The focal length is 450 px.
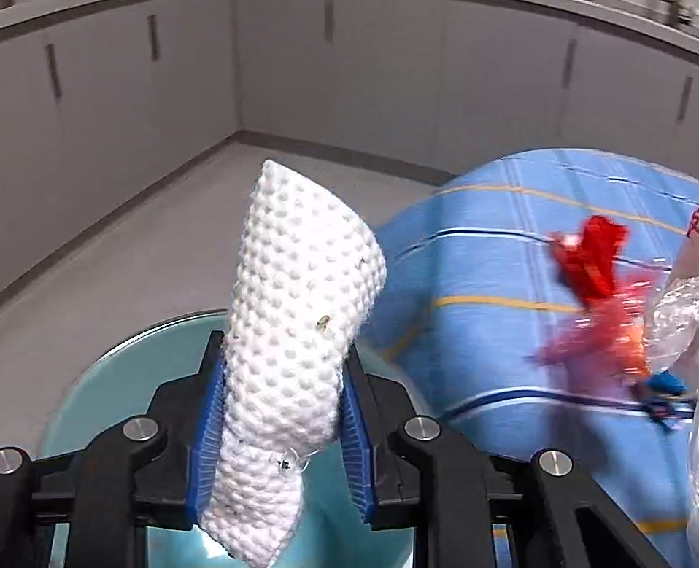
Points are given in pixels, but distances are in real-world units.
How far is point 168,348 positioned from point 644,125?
152.2 centimetres

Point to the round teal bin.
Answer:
[103, 412]

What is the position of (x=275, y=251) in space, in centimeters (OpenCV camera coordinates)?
(-1.8, -0.8, 10.6)

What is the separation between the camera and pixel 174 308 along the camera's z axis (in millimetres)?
1106

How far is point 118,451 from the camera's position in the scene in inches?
2.69

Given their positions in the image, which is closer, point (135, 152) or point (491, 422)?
point (491, 422)

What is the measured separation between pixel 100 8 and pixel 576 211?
1233mm

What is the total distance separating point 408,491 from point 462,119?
1.53 metres

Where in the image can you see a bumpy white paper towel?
(296, 339)

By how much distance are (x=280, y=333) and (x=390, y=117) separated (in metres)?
1.55

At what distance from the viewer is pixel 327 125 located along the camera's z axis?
1.64m

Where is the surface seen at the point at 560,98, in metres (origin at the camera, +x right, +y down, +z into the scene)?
(0.703, -0.568, 1.255)

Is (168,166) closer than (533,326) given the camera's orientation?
No

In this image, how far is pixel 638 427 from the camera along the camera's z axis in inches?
8.39

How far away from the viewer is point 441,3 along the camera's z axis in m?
1.21

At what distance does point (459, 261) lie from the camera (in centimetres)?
32.6

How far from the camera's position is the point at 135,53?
1.11 metres

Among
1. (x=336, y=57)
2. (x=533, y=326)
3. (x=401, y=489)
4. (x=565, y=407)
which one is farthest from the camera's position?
(x=336, y=57)

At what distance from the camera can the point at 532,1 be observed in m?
1.09
